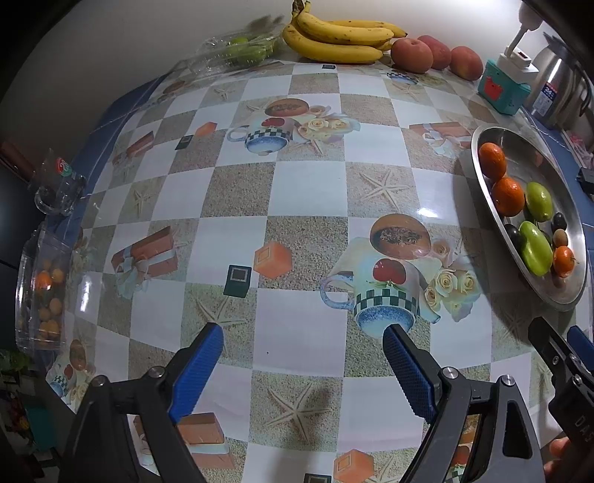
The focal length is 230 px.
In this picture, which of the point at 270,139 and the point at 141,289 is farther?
the point at 270,139

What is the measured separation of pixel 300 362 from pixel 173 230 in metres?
0.17

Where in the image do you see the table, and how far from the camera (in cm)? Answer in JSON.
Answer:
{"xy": [307, 193], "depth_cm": 19.2}

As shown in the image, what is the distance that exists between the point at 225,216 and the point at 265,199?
0.128 feet

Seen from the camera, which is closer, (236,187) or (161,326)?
(161,326)

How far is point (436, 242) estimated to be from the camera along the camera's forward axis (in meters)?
0.17

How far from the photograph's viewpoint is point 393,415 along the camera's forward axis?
0.13 meters

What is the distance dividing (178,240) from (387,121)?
0.846ft

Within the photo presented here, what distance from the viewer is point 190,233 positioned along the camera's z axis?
0.19 metres

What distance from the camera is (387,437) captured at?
126 millimetres

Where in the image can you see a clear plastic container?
[40,293]

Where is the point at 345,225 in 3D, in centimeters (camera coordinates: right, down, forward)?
(3.6, -2.9, 18.0)

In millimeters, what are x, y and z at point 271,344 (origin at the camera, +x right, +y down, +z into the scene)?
(-22, 60, 158)

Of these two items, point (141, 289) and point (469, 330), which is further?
point (141, 289)

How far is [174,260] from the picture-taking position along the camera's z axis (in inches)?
7.33

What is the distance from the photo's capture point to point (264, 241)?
7.19 inches

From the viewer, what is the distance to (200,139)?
232 mm

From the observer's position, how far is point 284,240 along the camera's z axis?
7.12 inches

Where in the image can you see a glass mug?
(59, 185)

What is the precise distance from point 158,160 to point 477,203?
1.236 ft
